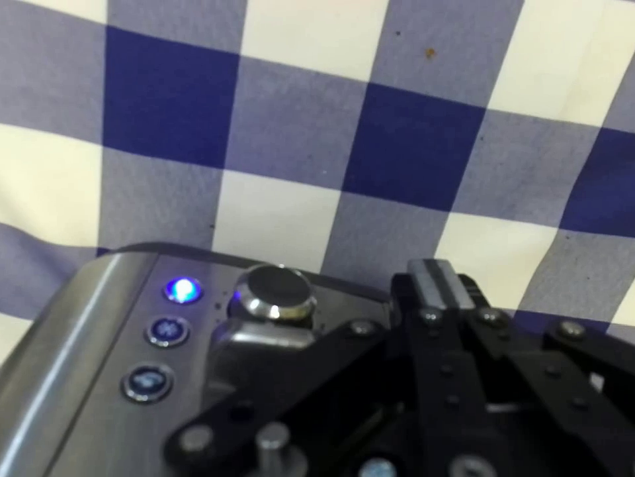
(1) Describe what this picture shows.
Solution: A black mechanical gripper is held over a silver appliance with a round knob and a column of three buttons, one lit blue, next to a blue and white checked cloth.
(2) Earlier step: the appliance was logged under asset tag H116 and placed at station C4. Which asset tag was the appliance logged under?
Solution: It was logged under asset tag H116.
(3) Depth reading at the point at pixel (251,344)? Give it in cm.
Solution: 12.1 centimeters.
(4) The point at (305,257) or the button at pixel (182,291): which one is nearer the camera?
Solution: The button at pixel (182,291).
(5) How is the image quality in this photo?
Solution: The photo is somewhat soft and grainy, but the main things in it can still be made out.
